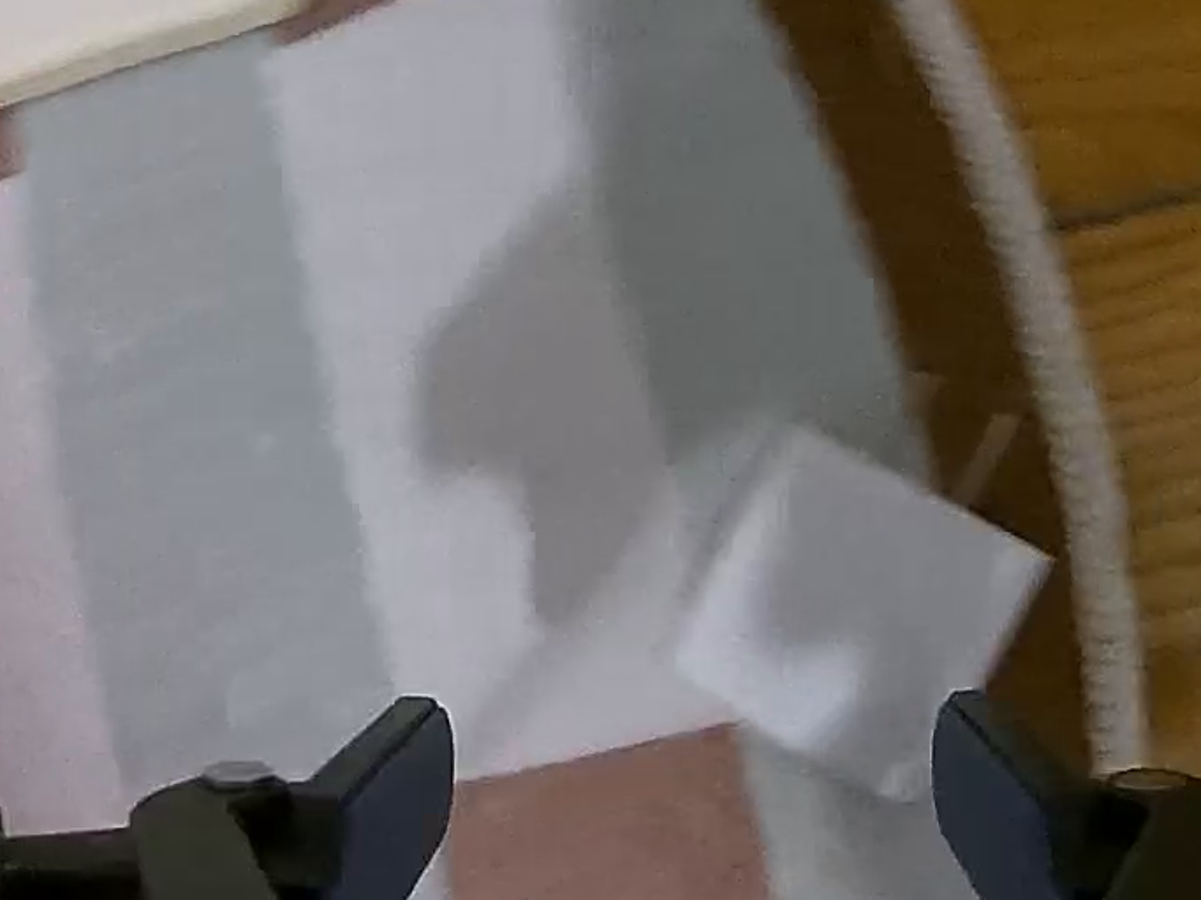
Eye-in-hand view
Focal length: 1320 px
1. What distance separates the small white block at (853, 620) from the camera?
17.7 centimetres
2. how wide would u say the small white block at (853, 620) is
4.2 centimetres
